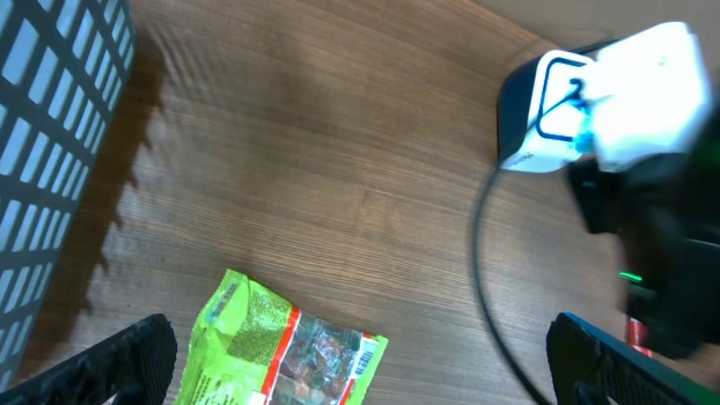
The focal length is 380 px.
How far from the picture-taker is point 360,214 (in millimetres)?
394

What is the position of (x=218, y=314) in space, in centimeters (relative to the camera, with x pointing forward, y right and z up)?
(31.9, -12.0, -9.5)

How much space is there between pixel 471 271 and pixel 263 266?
23.0cm

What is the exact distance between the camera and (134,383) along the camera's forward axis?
0.265ft

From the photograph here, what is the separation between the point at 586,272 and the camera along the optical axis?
479 mm

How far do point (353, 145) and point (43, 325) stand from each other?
0.311 metres

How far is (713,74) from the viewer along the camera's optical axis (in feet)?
1.620

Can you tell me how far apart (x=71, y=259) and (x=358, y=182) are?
263 millimetres

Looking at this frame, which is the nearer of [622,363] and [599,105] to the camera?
[622,363]

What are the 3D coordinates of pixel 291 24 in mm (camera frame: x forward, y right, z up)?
(398, -73, 189)

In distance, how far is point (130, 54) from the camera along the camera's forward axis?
302 mm

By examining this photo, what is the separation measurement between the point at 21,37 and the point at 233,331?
0.244 m

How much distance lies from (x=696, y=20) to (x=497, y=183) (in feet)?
0.947

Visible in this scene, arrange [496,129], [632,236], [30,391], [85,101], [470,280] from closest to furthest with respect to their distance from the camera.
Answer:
[30,391] → [632,236] → [85,101] → [470,280] → [496,129]

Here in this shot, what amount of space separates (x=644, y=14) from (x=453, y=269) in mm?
375

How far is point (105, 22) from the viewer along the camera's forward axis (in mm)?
235

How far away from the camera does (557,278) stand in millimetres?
464

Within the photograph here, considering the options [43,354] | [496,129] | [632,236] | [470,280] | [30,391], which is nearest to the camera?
[30,391]

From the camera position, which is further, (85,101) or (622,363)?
(85,101)

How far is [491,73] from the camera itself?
471 mm

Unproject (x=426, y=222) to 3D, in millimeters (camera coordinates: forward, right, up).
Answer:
(417, 74, -23)

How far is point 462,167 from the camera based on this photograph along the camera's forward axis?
441mm

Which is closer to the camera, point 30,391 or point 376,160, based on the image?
point 30,391
